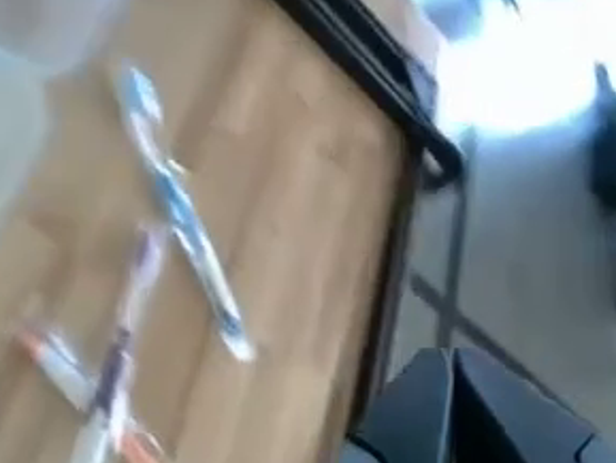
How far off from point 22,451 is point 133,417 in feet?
0.202

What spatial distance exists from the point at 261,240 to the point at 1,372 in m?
0.202

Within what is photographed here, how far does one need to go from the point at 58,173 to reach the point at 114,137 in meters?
0.048

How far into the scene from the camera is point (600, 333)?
297.3 centimetres

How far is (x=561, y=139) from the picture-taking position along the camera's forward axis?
330.5 centimetres

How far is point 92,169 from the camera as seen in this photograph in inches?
17.12

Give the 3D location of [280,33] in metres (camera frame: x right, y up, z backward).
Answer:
(-0.021, 0.166, -0.601)

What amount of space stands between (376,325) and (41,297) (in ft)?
0.878

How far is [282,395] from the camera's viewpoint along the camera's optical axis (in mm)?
483

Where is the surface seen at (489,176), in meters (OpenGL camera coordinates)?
(0.701, 0.214, -2.640)

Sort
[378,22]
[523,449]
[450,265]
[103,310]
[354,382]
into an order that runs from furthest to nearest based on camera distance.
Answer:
[450,265], [378,22], [354,382], [103,310], [523,449]

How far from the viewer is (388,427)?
0.249ft

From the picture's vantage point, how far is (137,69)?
0.478 meters

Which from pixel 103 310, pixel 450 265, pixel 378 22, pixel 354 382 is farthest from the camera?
pixel 450 265

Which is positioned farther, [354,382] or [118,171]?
[354,382]

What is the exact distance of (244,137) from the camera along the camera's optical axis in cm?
53.4

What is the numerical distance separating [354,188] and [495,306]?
1924 millimetres

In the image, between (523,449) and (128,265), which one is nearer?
(523,449)

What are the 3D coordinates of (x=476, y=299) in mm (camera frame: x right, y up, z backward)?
(576, -232, -2323)

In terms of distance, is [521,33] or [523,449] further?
[521,33]

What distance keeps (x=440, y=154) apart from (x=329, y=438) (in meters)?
0.313

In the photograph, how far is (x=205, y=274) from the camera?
46.4 cm

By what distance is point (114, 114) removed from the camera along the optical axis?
18.02 inches
